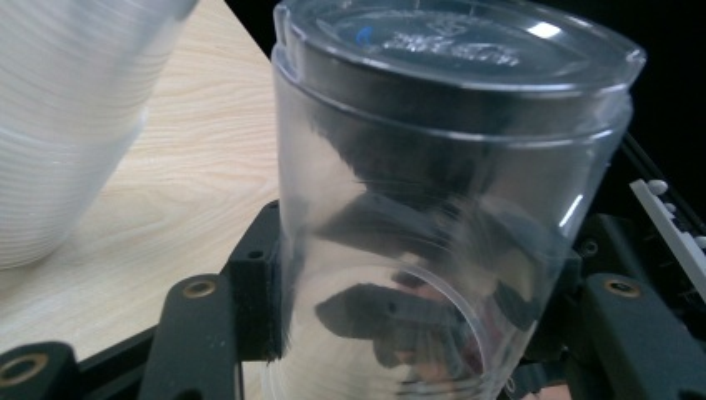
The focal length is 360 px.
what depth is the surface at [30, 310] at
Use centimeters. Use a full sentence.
From the lens, the surface at [30, 310] is about 17.0 cm away.

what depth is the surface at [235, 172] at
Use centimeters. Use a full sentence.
From the lens, the surface at [235, 172] is about 34.0 cm away.

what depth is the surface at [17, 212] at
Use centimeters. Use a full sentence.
From the lens, the surface at [17, 212] is about 14.7 cm away.

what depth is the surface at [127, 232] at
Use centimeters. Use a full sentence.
From the lens, the surface at [127, 232] is about 22.7 cm away.

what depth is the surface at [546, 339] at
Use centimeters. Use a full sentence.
From the lens, the surface at [546, 339] is about 7.9 cm away.

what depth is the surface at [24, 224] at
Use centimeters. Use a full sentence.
From the lens, the surface at [24, 224] is about 15.4 cm away.

